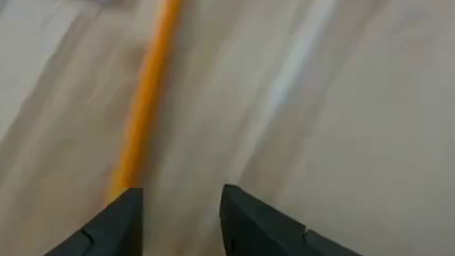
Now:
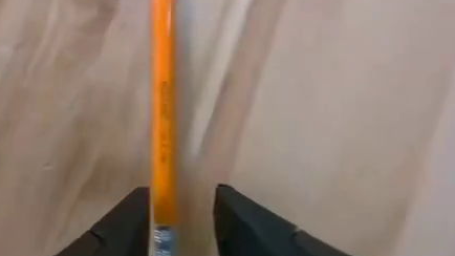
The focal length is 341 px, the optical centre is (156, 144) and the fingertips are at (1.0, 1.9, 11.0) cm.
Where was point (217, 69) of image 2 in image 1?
[261, 115]
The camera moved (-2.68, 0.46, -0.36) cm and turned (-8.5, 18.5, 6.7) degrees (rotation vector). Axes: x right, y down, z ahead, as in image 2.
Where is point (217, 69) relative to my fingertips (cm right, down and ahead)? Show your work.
Match in image 1: (261, 115)
Lens distortion: small
Without the rotation = (261, 115) rotated by (8.5, -18.5, -6.7) degrees = (142, 60)
Shift in x = 142 - 217 = -75 px
Pixels from centre = 142 - 156 = -14 px
Depth = (focal length · move right - pixels from centre · move ahead) / shift = (341 · (-2.68) - (-14) · (-0.36)) / (-75) = (-913.88 - 5.04) / (-75) = -918.92 / (-75) = 12.3 cm
Right of the camera = (x - centre x) · depth / focal length = (217 - 156) · 12.3 / 341 = 2.2 cm
Down from the camera = (y - centre y) · depth / focal length = (69 - 144) · 12.3 / 341 = -2.7 cm
Offset = (right, down, depth) - fingertips = (2.2, -2.7, 12.3) - (1.0, 1.9, 11.0) = (1.2, -4.6, 1.3) cm
Would closing now pinch that exact spot? no
